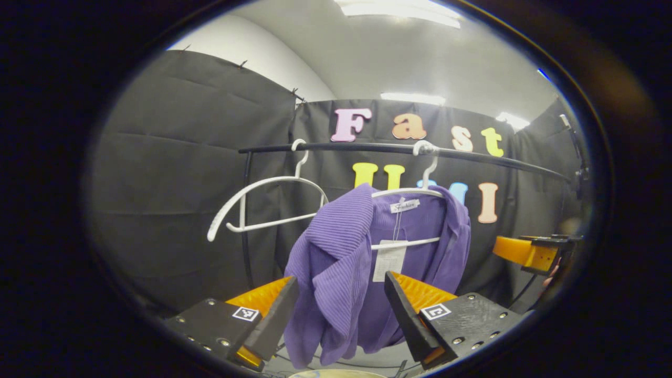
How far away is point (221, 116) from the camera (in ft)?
2.399

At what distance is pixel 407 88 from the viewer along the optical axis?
2.361m

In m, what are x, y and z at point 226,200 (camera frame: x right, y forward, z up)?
(-0.622, 0.801, -0.058)

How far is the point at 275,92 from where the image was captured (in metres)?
1.117

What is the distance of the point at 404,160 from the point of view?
1.056 metres

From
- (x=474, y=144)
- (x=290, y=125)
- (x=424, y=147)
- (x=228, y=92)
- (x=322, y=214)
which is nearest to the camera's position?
(x=322, y=214)

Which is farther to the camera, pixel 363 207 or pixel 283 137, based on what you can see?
pixel 283 137

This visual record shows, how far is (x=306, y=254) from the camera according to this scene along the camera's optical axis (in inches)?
7.30

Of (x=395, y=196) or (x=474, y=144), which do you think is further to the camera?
(x=474, y=144)

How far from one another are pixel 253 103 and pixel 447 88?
3.021 metres

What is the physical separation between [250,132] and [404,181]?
3.570 ft

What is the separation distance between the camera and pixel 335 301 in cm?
13.4

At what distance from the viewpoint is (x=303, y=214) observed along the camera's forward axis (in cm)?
109.4

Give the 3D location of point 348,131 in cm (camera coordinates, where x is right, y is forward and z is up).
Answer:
(9.6, 118.9, 51.6)

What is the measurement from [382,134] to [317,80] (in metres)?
2.157

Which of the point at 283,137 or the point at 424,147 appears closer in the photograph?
the point at 424,147

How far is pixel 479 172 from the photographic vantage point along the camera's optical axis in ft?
2.839

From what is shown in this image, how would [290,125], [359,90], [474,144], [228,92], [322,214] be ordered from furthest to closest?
[359,90]
[290,125]
[474,144]
[228,92]
[322,214]

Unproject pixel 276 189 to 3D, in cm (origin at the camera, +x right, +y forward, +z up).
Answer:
(-41.0, 111.1, 1.9)

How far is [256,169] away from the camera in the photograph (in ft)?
3.273

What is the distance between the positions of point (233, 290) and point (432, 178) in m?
1.542

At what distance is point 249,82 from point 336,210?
131.8 centimetres

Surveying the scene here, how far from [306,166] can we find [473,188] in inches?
47.78
